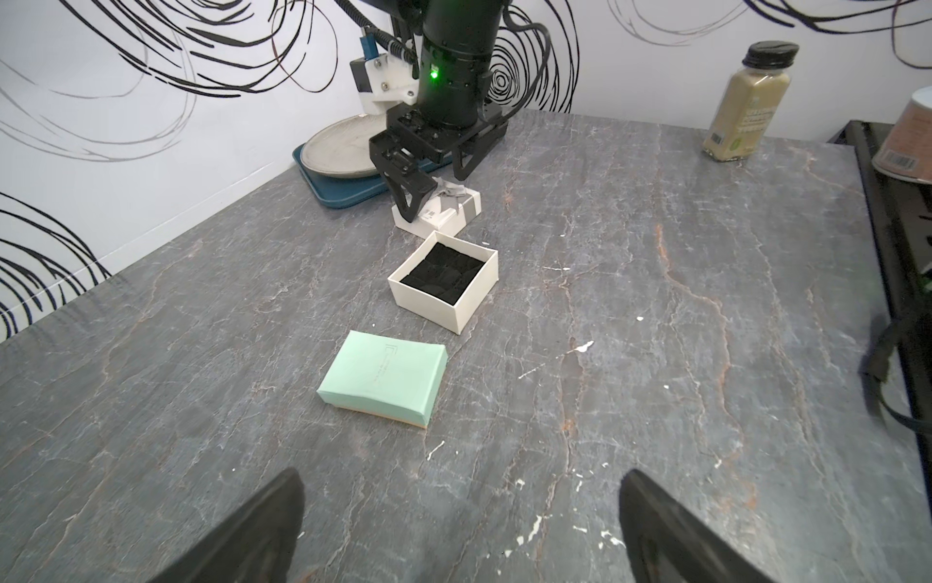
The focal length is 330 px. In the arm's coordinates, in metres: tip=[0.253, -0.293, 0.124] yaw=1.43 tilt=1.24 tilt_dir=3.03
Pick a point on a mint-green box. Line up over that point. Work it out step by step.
Mint-green box: pixel (383, 377)
Going straight down, the gripper lands at: (488, 552)
Offset right in the picture ~ -0.065 m
Offset up in the picture ~ 0.091 m
Picture right, in the arm's axes = (cos(yaw), sin(yaw)) = (cos(1.43), sin(1.43)) = (0.140, 0.990)
Picture up, in the arm's axes = (-sin(yaw), cos(yaw)) = (-0.990, 0.140)
Move = offset right * picture right + offset up * picture up = -0.065 * (0.140, 0.990) + 0.091 * (-0.990, 0.140) = (-0.099, -0.052) m
Target = tip + move = (0.253, -0.293) + (-0.099, -0.052) = (0.154, -0.345) m
Distance to move = sqrt((-0.099)**2 + (-0.052)**2) = 0.112 m
Lined up before the move (within 0.02 m)? 0.112 >= 0.02, so no
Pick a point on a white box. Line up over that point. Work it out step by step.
White box: pixel (428, 306)
Going straight down, the gripper lands at: (488, 552)
Offset right in the picture ~ -0.040 m
Offset up in the picture ~ 0.161 m
Picture right, in the arm's axes = (cos(yaw), sin(yaw)) = (cos(1.43), sin(1.43)) = (0.140, 0.990)
Picture up, in the arm's axes = (-sin(yaw), cos(yaw)) = (-0.990, 0.140)
Move = offset right * picture right + offset up * picture up = -0.040 * (0.140, 0.990) + 0.161 * (-0.990, 0.140) = (-0.165, -0.017) m
Target = tip + move = (0.253, -0.293) + (-0.165, -0.017) = (0.088, -0.310) m
Distance to move = sqrt((-0.165)**2 + (-0.017)**2) = 0.166 m
Lined up before the move (within 0.02 m)? 0.166 >= 0.02, so no
